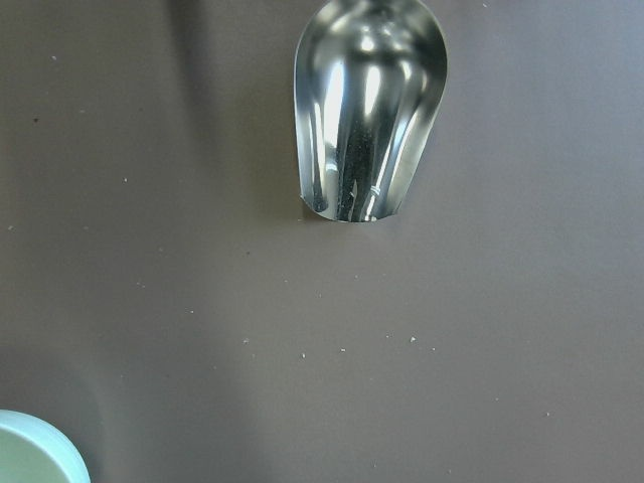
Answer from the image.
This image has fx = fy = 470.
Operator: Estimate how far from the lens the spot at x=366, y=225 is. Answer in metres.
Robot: 0.340
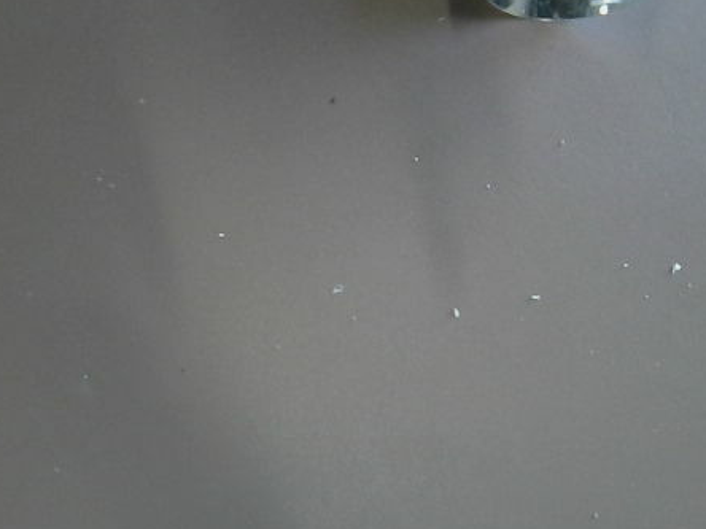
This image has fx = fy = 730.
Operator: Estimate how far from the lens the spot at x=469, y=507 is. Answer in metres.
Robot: 0.277
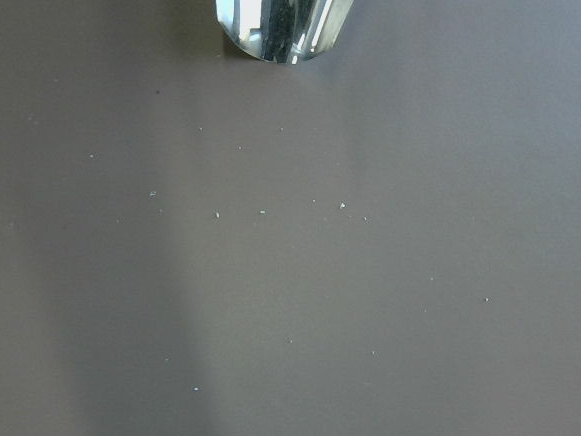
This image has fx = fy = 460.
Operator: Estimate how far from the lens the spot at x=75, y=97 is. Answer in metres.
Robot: 0.280
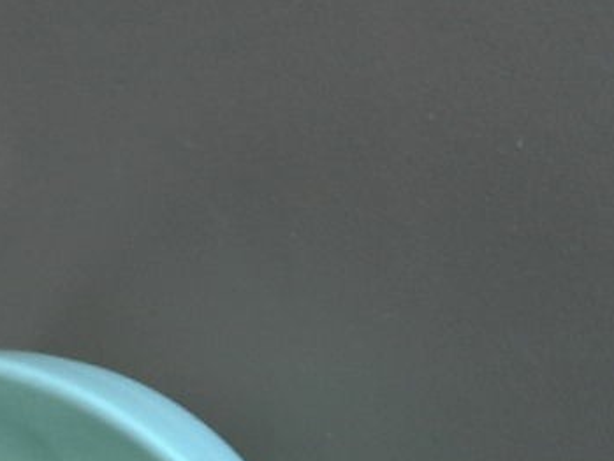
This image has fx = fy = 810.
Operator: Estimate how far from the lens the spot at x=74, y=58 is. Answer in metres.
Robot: 0.182
